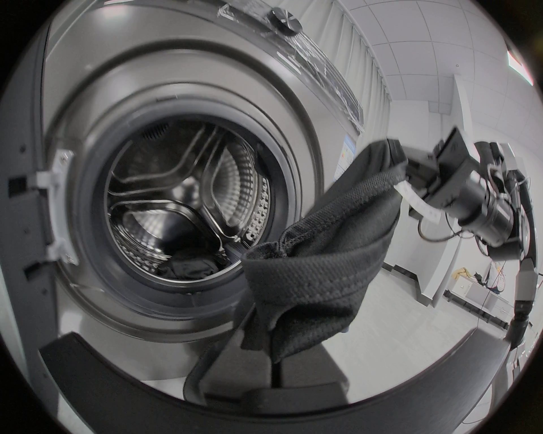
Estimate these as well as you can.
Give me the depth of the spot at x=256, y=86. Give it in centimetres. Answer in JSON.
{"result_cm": 15.5}
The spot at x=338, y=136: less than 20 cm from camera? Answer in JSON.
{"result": false}
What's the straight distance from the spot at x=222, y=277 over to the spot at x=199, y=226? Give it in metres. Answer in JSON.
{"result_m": 0.230}
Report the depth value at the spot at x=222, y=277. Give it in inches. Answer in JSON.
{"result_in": 11.5}
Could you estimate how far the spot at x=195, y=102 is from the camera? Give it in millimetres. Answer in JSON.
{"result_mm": 122}
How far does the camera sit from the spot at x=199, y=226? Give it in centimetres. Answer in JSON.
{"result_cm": 45.5}
